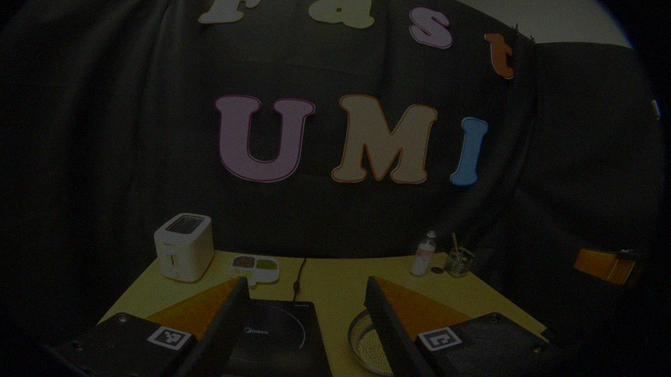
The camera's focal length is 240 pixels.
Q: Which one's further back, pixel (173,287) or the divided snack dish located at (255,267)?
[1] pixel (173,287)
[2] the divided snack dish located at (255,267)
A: [2] the divided snack dish located at (255,267)
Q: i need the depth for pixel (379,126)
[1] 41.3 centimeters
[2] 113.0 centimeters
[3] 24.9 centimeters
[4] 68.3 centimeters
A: [4] 68.3 centimeters
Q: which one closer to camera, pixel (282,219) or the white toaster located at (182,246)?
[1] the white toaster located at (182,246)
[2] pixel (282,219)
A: [1] the white toaster located at (182,246)
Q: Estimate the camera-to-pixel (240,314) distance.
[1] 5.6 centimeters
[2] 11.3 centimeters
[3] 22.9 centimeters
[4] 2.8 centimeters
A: [2] 11.3 centimeters
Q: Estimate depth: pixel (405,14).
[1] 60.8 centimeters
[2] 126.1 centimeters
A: [1] 60.8 centimeters
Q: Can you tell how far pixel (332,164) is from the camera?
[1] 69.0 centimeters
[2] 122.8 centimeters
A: [1] 69.0 centimeters
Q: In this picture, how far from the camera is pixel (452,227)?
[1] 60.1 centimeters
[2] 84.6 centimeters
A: [2] 84.6 centimeters
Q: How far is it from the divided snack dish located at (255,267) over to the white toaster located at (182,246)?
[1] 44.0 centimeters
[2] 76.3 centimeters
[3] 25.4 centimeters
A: [3] 25.4 centimeters
